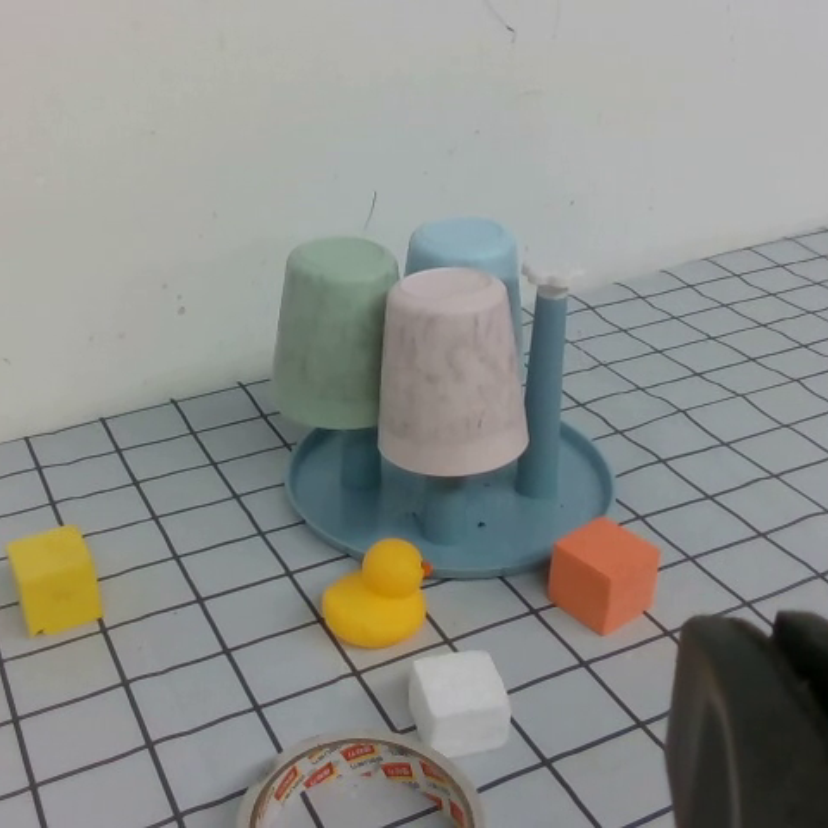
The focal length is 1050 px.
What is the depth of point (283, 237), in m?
0.710
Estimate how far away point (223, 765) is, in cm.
43.9
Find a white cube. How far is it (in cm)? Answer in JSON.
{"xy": [459, 702], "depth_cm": 42.5}
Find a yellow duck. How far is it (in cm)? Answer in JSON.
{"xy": [375, 608], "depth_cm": 49.3}
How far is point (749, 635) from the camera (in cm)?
10.6
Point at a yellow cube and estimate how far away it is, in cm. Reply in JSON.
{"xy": [52, 561], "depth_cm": 50.2}
